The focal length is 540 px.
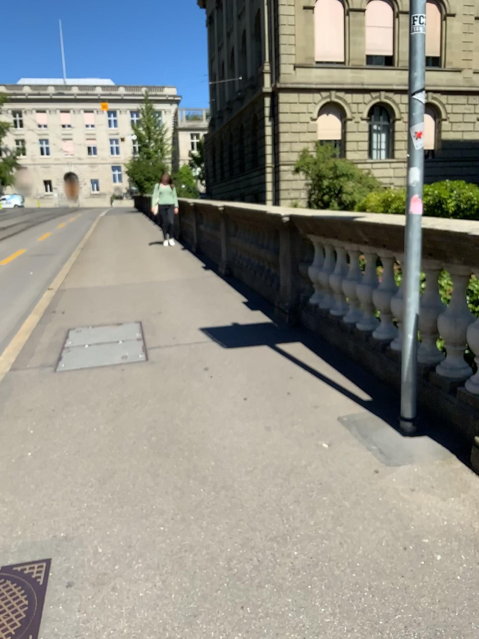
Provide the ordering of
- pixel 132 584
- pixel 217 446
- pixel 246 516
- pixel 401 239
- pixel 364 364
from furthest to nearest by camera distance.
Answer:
pixel 364 364 > pixel 401 239 > pixel 217 446 > pixel 246 516 > pixel 132 584

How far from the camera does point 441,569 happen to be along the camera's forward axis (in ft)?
6.09

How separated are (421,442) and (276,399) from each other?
95 centimetres

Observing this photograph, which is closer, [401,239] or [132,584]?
[132,584]

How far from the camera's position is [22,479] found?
2.58 m

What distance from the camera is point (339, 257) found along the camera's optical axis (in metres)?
4.26

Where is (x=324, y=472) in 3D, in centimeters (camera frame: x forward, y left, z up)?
(250, -39, -72)

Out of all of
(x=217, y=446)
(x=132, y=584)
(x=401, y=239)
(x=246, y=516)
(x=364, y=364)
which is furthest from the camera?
(x=364, y=364)

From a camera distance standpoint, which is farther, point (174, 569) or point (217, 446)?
point (217, 446)

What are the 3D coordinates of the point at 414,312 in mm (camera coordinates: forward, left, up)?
(3123, -1009, 32)

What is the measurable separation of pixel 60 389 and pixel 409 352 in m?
2.33

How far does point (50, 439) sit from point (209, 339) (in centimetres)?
196

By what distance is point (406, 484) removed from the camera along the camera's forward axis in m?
2.37

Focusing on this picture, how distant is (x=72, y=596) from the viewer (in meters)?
1.82

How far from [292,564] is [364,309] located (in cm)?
228

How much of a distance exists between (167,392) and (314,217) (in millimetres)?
1859

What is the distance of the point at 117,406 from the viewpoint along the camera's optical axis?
133 inches

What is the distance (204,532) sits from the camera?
212 cm

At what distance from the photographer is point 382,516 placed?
7.05 feet

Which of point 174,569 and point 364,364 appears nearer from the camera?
point 174,569

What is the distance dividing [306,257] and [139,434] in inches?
99.2

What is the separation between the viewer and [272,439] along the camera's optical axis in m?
2.85

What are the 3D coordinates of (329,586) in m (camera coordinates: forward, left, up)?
(1.80, -0.30, -0.90)
